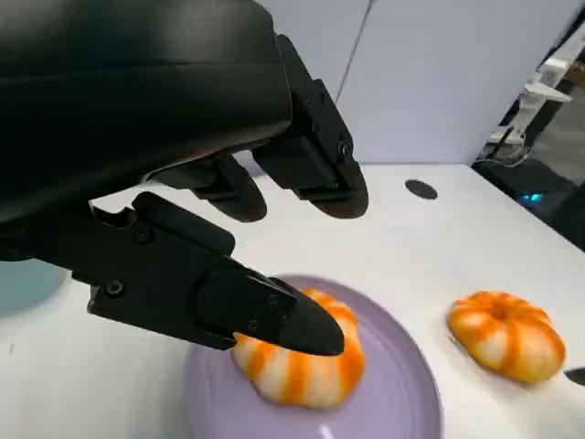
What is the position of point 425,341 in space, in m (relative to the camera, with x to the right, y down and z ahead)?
(0.128, 0.121, 0.358)

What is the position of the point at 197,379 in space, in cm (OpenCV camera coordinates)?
(-7.3, 11.7, 26.4)

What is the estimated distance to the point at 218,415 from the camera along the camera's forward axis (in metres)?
0.26

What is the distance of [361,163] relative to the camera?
62.3 cm

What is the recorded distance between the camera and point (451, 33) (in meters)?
0.52

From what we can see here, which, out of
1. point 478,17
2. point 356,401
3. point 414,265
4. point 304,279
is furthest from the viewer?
point 478,17

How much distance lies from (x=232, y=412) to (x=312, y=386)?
0.201 ft

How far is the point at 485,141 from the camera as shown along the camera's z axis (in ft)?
2.35

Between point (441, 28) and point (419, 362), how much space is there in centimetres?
45.8

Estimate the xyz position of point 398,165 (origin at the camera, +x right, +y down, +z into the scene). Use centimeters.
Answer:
(18.5, -10.0, 65.5)

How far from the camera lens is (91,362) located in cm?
26.8

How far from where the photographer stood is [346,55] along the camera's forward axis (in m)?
0.48

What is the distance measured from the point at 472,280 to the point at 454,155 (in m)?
0.34

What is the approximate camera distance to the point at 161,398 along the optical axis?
10.23 inches

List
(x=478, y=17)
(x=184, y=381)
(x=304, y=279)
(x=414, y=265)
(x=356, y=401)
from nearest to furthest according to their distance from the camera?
(x=184, y=381) < (x=356, y=401) < (x=304, y=279) < (x=414, y=265) < (x=478, y=17)

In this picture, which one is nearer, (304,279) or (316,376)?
(316,376)

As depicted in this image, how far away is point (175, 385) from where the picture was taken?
0.884ft

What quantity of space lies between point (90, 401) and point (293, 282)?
0.613ft

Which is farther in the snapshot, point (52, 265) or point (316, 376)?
point (52, 265)

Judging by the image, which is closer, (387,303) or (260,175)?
(387,303)

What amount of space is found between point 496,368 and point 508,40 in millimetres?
514

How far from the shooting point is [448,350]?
35.5 cm

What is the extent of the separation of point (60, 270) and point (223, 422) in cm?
20.2
